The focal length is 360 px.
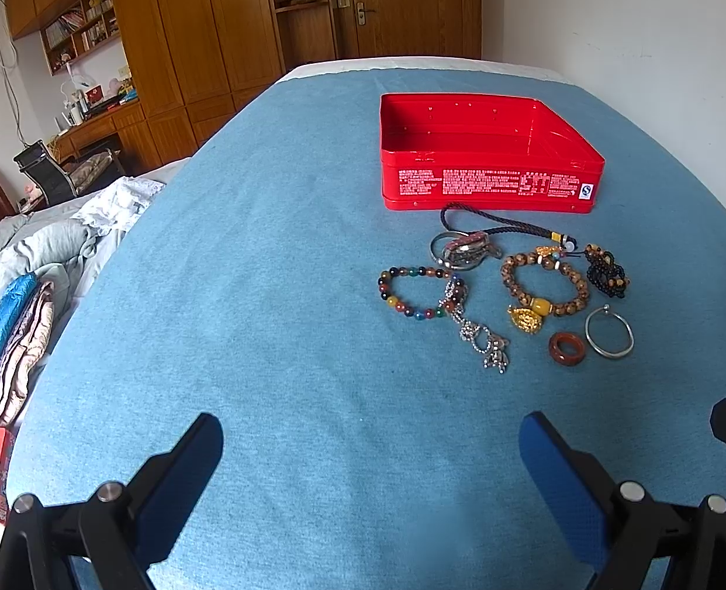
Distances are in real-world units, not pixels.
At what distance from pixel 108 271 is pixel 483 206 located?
17.49 inches

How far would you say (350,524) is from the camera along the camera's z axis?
0.545ft

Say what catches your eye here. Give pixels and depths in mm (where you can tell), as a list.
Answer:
- silver bangle (610, 332)
- multicoloured bead bracelet (417, 294)
- empty red tin (487, 186): 337 mm

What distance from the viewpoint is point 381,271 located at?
302 millimetres

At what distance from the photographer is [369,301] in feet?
0.917

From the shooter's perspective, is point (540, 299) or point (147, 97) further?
point (147, 97)

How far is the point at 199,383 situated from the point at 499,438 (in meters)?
0.209

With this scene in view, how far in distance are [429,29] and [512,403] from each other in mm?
2831

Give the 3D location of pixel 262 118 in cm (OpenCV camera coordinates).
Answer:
(-21.2, -37.4, 67.2)

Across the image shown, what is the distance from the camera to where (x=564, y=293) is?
267 millimetres

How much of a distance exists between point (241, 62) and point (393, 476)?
2401mm

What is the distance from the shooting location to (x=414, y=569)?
145 millimetres

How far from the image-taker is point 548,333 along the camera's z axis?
0.241 metres

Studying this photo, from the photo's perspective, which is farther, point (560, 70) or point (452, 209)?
point (560, 70)

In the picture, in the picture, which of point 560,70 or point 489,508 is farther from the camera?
point 560,70

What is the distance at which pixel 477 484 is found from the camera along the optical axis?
0.174m

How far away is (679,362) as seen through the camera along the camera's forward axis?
0.203 metres

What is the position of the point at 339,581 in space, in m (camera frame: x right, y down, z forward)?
(-0.013, 0.149, 0.144)
